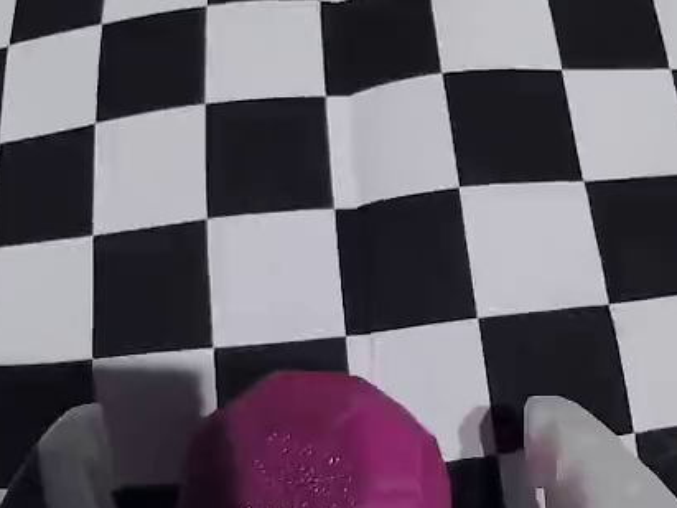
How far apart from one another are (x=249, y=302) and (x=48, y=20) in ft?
0.233

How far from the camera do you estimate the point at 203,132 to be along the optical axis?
14.7 cm

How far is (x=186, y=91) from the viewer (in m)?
0.150

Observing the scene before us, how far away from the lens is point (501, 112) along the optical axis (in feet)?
0.468

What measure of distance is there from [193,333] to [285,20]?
0.057 meters

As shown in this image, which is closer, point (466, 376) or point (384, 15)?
point (466, 376)

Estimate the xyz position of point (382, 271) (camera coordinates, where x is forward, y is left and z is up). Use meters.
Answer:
(0.137, -0.007, -0.003)

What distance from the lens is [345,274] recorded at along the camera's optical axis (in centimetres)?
13.7

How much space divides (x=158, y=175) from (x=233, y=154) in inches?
0.51

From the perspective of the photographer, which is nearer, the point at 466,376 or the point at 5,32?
the point at 466,376

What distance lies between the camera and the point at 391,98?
0.146 metres

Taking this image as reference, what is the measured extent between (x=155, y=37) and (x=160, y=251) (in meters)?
0.041

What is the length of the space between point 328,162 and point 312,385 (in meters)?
0.050

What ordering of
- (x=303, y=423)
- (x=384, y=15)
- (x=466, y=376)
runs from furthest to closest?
(x=384, y=15) > (x=466, y=376) > (x=303, y=423)

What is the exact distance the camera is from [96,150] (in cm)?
14.8

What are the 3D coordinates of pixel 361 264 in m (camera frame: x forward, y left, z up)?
(0.138, -0.004, -0.002)

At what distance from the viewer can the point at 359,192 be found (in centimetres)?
14.2

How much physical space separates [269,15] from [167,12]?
0.019 metres

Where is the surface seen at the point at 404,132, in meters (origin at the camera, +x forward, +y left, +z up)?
(0.143, -0.010, 0.019)

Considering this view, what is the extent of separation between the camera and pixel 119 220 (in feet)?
0.470

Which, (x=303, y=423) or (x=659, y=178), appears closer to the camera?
(x=303, y=423)

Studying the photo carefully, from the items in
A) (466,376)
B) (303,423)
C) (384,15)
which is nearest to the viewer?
(303,423)

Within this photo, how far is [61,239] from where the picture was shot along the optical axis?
0.470ft
